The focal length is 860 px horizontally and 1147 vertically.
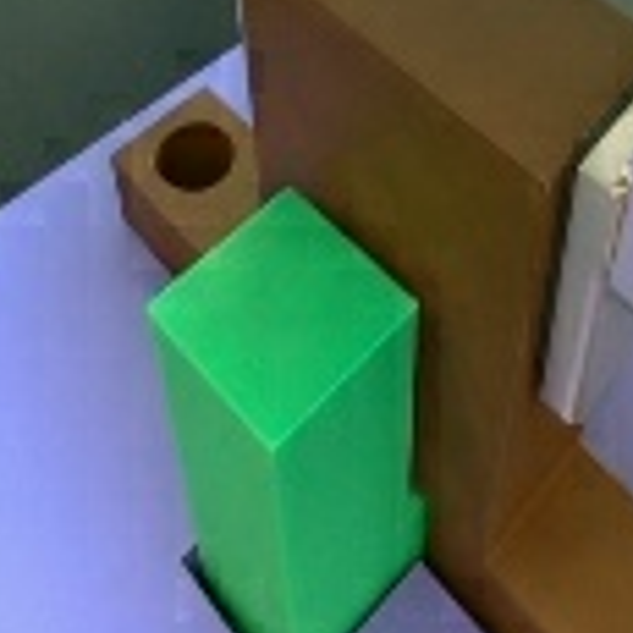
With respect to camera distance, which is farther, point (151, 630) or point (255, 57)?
point (151, 630)

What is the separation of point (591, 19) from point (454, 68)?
0.02 meters

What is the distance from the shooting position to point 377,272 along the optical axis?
135mm

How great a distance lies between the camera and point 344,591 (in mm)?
153

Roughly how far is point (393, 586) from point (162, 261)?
0.289 feet

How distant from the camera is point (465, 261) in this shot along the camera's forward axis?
0.393 feet

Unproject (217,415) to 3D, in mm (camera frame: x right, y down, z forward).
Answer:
(-15, 11, 129)

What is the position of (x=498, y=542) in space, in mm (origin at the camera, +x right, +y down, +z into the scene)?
(33, 31, 154)

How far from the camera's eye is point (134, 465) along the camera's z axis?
0.19m

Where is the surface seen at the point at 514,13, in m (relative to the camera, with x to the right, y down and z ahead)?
(0.028, -0.032, 0.120)

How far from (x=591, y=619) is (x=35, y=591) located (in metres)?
0.11

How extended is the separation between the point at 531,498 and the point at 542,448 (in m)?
0.01

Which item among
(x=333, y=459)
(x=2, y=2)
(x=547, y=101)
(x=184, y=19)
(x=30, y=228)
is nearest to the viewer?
(x=547, y=101)

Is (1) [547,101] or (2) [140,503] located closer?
(1) [547,101]

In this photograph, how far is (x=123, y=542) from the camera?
0.18 m

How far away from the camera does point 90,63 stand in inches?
12.55

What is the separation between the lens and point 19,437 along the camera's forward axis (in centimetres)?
19.1

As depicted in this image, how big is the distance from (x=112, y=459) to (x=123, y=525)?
0.01 metres

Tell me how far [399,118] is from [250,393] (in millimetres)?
36

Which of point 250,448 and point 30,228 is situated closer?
point 250,448

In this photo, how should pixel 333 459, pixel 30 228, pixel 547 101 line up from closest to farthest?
pixel 547 101
pixel 333 459
pixel 30 228

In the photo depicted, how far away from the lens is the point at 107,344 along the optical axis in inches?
8.06

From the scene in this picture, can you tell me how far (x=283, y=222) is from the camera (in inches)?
5.59
